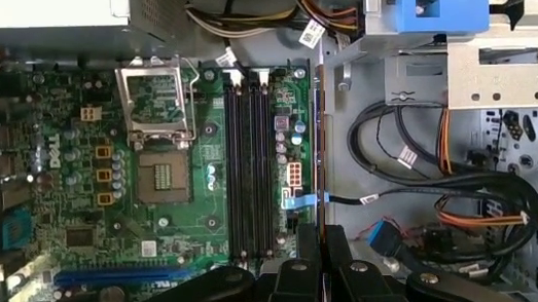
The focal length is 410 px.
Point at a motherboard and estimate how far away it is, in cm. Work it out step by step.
Location: (135, 212)
Edge pixels: (25, 212), (310, 193)
Size in the image = sqrt((310 - 25)^2 + (212 - 193)^2) = 286 px
Real size: about 22.6 cm
Distance = focal length * real size / size in the image = 410 * 22.6 / 286 = 32.4 cm
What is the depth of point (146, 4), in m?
0.206
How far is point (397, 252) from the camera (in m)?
0.285
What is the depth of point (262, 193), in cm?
32.2
